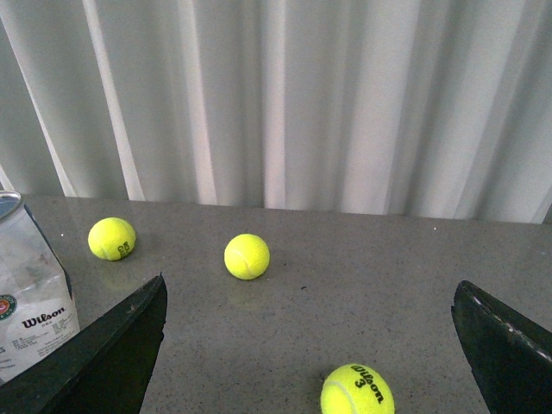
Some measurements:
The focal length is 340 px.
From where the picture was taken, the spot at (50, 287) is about 11.9 inches away.
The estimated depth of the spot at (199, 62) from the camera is 22.0 inches.
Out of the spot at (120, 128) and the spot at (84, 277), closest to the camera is the spot at (84, 277).
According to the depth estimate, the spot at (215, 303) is 19.0 inches from the camera.
